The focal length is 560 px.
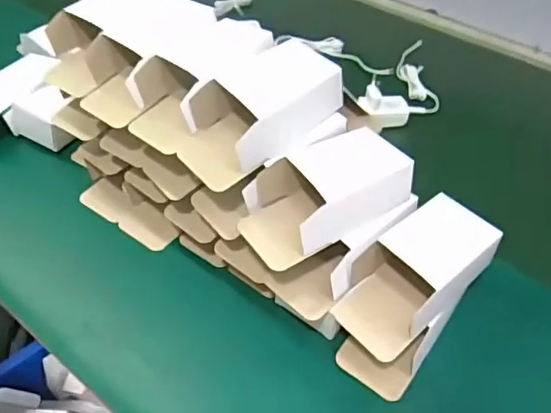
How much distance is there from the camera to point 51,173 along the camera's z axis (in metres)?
0.645

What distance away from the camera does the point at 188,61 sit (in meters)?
0.495

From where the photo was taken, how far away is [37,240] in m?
0.573

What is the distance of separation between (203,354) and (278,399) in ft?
0.247

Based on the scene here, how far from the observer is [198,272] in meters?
0.549

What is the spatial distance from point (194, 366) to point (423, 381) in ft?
0.633

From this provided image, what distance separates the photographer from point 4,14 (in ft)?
4.120

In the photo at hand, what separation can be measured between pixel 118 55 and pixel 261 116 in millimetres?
187

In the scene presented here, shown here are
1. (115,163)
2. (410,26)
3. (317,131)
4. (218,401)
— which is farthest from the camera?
(410,26)

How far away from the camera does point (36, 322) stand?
48.8cm

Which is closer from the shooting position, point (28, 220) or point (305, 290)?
point (305, 290)

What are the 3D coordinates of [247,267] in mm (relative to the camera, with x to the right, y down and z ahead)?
(-25, 55, 502)

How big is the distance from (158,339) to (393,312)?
0.204 meters

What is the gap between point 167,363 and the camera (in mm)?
472

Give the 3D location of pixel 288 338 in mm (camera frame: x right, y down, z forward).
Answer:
(12, 117, 494)

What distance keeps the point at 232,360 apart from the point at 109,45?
1.041 feet

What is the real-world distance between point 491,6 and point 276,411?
3.482ft

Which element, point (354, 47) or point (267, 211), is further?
point (354, 47)

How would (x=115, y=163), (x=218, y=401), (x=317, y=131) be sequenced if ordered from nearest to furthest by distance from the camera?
(x=218, y=401)
(x=317, y=131)
(x=115, y=163)

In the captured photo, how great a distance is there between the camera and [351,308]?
465 mm

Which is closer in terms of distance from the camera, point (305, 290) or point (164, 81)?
point (305, 290)

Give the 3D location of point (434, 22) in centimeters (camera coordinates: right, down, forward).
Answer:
(25.8, -30.0, 90.8)

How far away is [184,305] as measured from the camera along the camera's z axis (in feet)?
1.702
